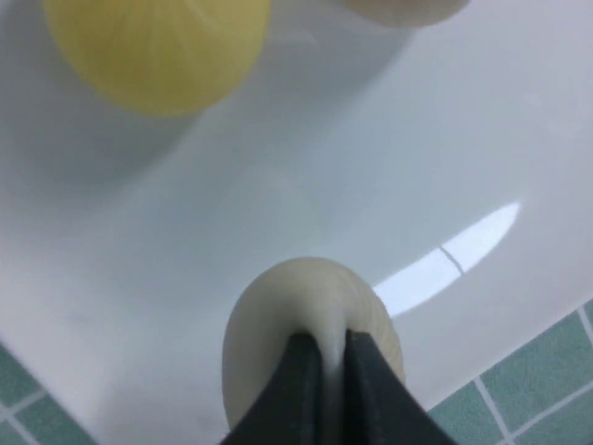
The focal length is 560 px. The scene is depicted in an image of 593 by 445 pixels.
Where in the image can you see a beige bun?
[400,10]

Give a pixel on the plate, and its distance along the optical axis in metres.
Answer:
(461, 124), 0.190 metres

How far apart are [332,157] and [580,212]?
0.093 meters

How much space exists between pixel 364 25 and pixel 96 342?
0.131m

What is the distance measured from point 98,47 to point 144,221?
0.066 metres

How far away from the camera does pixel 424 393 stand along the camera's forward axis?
20.3 centimetres

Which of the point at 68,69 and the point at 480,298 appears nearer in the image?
the point at 68,69

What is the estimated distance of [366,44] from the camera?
0.178m

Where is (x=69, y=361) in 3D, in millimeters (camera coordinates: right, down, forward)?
(-71, 44, 177)

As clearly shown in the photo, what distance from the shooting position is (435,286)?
0.199 m

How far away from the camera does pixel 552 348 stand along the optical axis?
0.731 ft

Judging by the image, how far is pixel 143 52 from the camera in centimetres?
12.2

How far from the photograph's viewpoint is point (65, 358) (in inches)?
6.95

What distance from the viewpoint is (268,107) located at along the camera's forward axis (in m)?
0.177

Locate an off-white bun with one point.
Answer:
(289, 309)

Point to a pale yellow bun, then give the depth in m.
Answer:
(152, 49), 0.122 m

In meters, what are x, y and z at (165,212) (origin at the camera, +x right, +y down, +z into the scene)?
(-0.041, -0.003, 0.177)

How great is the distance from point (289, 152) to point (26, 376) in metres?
0.112

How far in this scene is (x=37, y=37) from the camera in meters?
0.157
